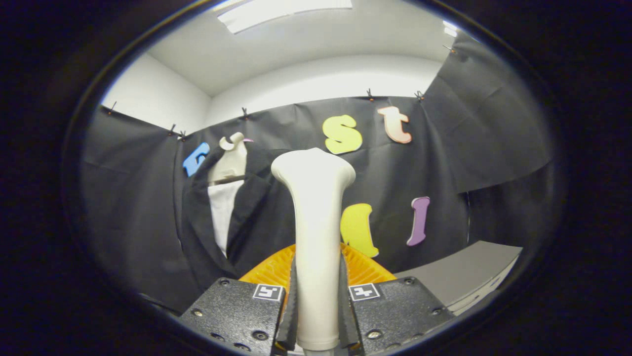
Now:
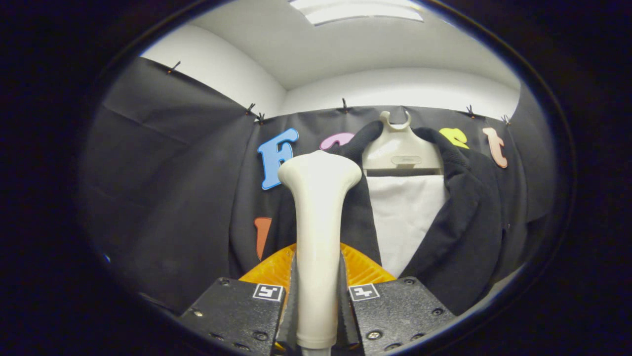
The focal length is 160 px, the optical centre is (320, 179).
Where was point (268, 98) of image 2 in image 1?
[191, 111]
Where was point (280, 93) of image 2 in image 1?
[204, 102]
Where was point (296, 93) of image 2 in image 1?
[218, 100]
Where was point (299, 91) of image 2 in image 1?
[220, 96]
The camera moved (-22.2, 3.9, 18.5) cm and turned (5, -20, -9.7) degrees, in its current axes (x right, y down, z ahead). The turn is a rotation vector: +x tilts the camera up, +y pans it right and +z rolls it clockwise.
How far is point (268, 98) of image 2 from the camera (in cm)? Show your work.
Match in image 1: (191, 111)
Lens distortion: too large to triangulate
Depth by eye ≈ 150.3 cm
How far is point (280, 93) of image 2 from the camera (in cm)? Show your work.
Match in image 1: (204, 102)
Lens distortion: too large to triangulate
Depth by eye ≈ 168.1 cm
